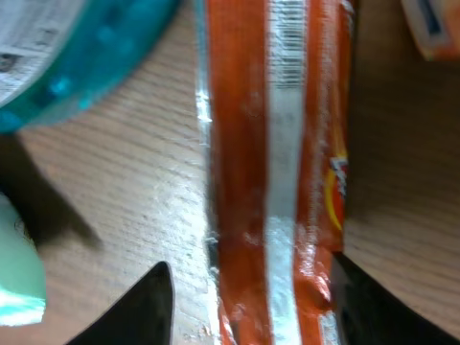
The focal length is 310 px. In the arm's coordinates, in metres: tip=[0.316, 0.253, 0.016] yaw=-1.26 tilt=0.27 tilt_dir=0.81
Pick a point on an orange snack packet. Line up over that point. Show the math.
Orange snack packet: at (274, 192)
Spot straight below the gripper: (243, 279)
Offset right in the picture: about 0.008 m
Offset up in the picture: about 0.029 m
Picture right, in the arm's axes = (cos(yaw), sin(yaw)) = (cos(-1.26), sin(-1.26)) = (0.306, -0.952)
Picture up, in the arm's axes = (-sin(yaw), cos(yaw)) = (0.952, 0.306)
Move = offset right * picture right + offset up * picture up = 0.008 * (0.306, -0.952) + 0.029 * (0.952, 0.306) = (0.030, 0.001) m
Goal = tip + move = (0.316, 0.253) + (0.030, 0.001) = (0.346, 0.254) m
Length of the move = sqrt(0.030^2 + 0.001^2) = 0.030 m
Lined up already (within 0.02 m)? 0.030 >= 0.02, so no
